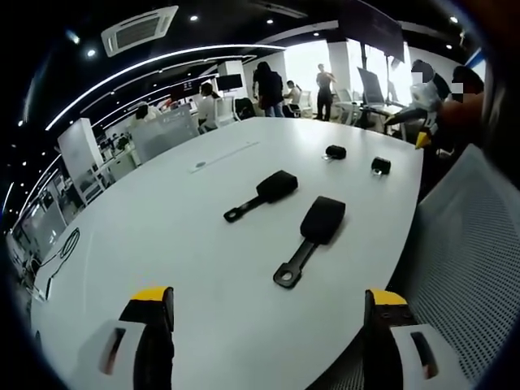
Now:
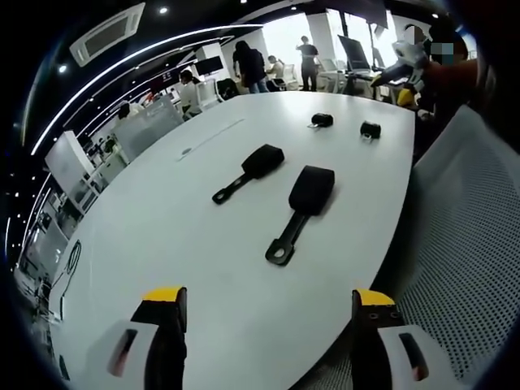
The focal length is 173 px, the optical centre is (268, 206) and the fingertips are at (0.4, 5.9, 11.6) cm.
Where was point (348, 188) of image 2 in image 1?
[356, 220]
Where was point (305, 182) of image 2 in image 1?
[317, 212]
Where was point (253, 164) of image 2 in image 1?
[267, 188]
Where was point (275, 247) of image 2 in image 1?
[283, 270]
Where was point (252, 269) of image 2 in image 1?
[257, 289]
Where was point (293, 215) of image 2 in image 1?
[303, 242]
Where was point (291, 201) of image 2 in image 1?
[302, 229]
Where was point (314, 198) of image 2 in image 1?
[325, 228]
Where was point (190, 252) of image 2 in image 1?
[195, 264]
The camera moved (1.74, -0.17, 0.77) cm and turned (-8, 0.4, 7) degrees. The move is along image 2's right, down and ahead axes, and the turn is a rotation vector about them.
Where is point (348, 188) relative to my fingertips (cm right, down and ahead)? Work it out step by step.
In image 1: (356, 220)
Lens distortion: small
Corrected for the turn = (356, 220) rotated by (8, -0.4, -7) degrees = (354, 185)
Disparity in x = 354 - 348 = 6 px, too small to triangulate
Estimated depth: about 25.6 cm
Right of the camera: about 12.8 cm
Down from the camera: about -3.0 cm
From the fingertips = (right, down, depth) - fingertips = (12.8, -3.0, 25.6) - (0.4, 5.9, 11.6) = (12.4, -8.9, 14.0) cm
Between the fingers? no
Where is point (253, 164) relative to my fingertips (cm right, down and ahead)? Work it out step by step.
In image 1: (267, 188)
Lens distortion: small
Corrected for the turn = (267, 188) rotated by (8, -0.4, -7) degrees = (262, 163)
Disparity in x = 262 - 253 = 9 px, too small to triangulate
Estimated depth: about 30.9 cm
Right of the camera: about -2.8 cm
Down from the camera: about -7.7 cm
From the fingertips = (right, down, depth) - fingertips = (-2.8, -7.7, 30.9) - (0.4, 5.9, 11.6) = (-3.2, -13.6, 19.3) cm
Between the fingers? no
